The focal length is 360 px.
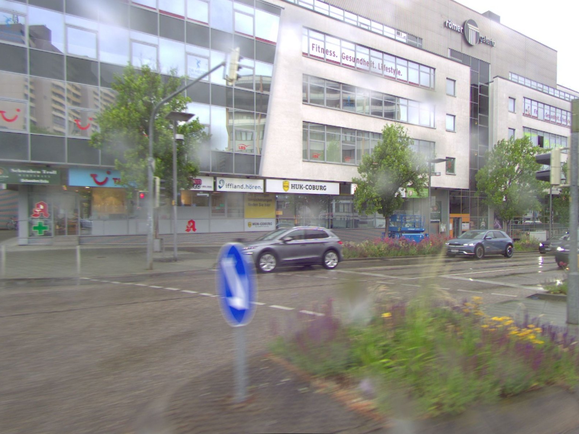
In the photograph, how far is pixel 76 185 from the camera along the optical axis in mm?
21547

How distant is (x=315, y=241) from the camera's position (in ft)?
43.9

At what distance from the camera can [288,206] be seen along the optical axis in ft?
95.9

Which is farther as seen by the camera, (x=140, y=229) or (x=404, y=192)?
(x=404, y=192)

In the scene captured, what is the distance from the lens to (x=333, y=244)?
1390cm

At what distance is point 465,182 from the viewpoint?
38142 millimetres

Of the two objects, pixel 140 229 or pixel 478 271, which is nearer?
pixel 478 271

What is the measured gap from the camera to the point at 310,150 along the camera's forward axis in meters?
28.3

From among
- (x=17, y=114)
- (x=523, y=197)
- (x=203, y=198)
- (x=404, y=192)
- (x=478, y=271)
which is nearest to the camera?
(x=478, y=271)

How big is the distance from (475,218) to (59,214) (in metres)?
41.1

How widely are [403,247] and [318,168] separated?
10516 millimetres

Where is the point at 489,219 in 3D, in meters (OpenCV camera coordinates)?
(24.66, 0.30, 43.40)

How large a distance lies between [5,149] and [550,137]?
58203 millimetres

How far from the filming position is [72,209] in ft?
70.9

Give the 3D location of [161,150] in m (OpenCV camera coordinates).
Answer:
(-6.36, -3.17, 17.82)

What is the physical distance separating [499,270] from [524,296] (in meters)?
5.35

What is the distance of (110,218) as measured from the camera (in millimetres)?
22458

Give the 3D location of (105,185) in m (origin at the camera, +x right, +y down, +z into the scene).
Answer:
(-10.72, -1.74, 20.95)

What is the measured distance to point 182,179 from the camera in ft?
63.5

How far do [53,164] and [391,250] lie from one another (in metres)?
19.5

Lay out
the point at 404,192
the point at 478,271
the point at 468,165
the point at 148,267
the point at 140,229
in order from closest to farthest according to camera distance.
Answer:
1. the point at 478,271
2. the point at 148,267
3. the point at 140,229
4. the point at 404,192
5. the point at 468,165

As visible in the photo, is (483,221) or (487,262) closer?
(487,262)

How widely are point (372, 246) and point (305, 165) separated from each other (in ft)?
34.9
